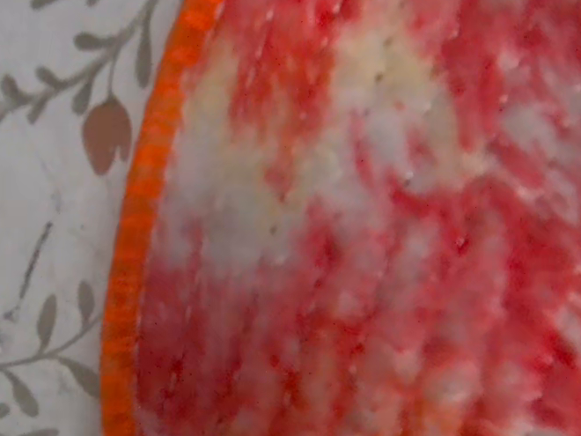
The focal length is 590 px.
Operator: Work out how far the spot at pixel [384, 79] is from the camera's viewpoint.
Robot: Approx. 97 mm.
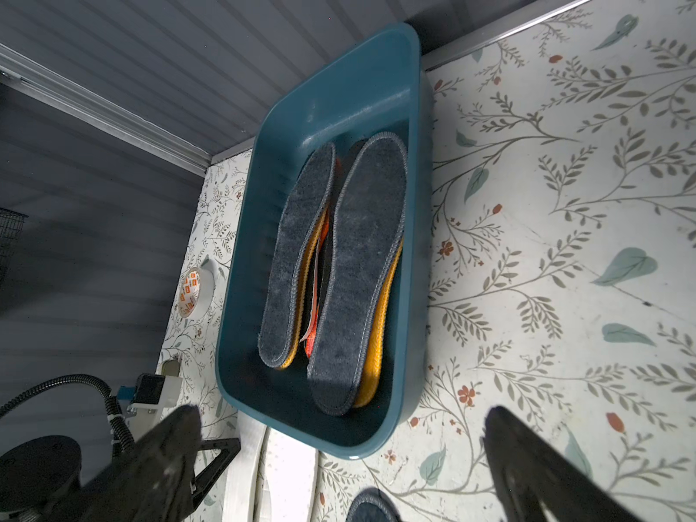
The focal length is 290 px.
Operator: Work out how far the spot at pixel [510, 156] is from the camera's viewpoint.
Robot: Approx. 247 mm.
